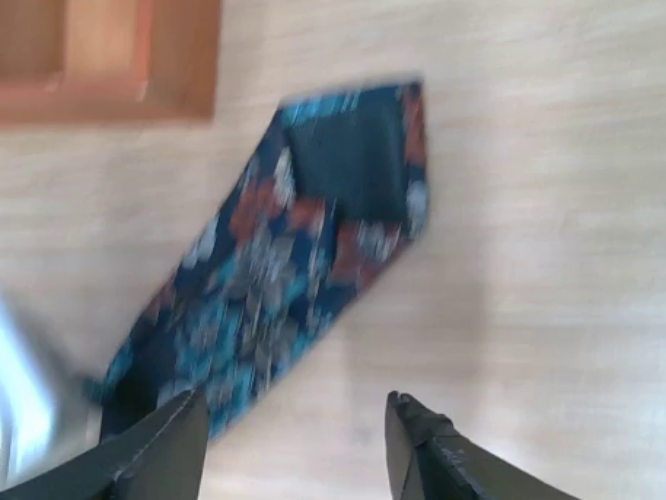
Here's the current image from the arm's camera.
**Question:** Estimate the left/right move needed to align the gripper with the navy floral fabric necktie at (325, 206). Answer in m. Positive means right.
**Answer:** 0.011

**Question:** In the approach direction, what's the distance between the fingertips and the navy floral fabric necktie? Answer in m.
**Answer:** 0.106

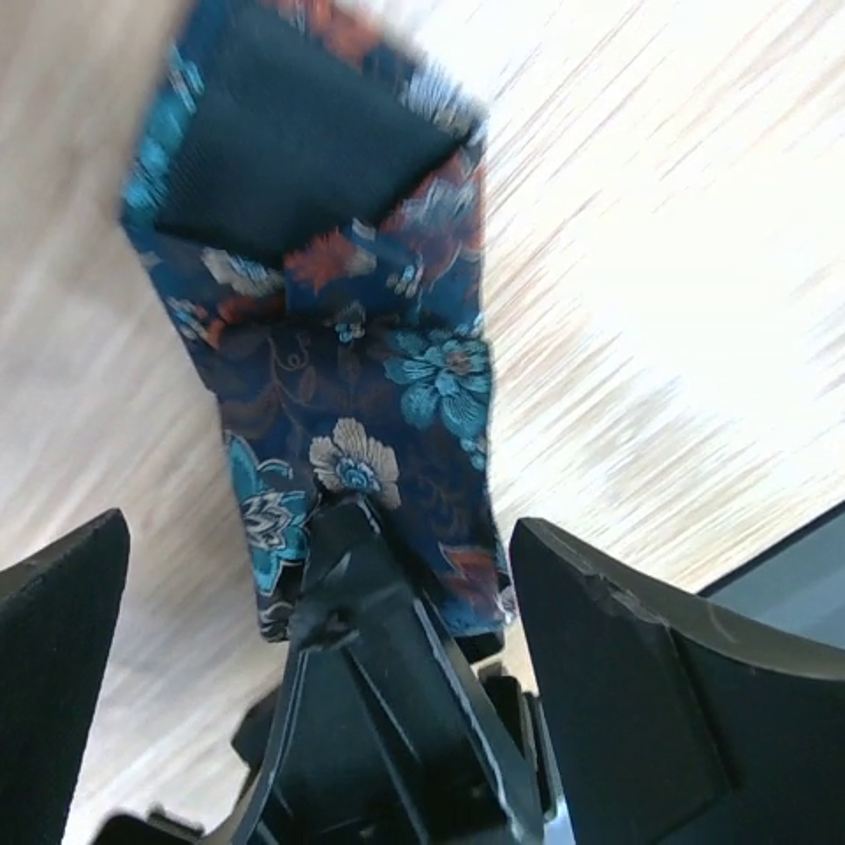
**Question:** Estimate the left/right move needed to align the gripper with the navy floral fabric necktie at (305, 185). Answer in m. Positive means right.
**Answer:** -0.004

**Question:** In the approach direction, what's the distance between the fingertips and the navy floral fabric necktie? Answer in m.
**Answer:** 0.057

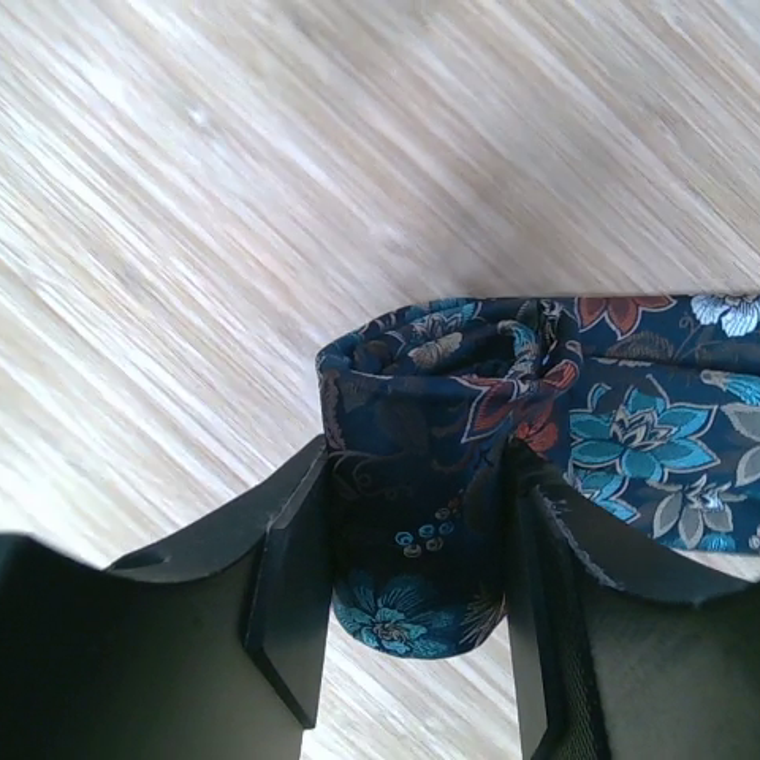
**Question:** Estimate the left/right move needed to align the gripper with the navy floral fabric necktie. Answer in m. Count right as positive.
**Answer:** 0.086

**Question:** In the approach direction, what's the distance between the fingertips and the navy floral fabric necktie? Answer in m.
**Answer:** 0.018

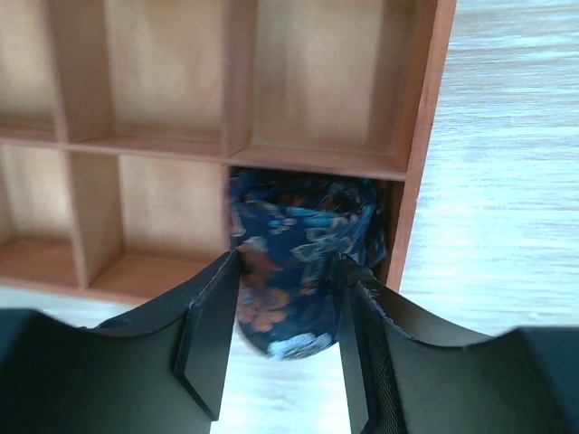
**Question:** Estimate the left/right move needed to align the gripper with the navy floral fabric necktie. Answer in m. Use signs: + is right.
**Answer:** 0.003

